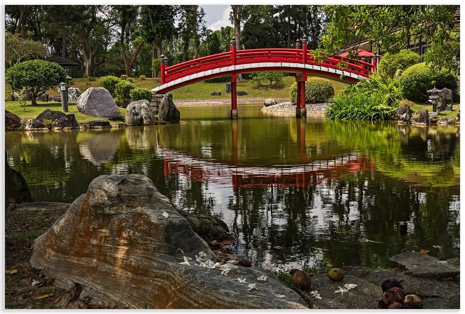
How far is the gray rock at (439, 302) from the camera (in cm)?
340.4
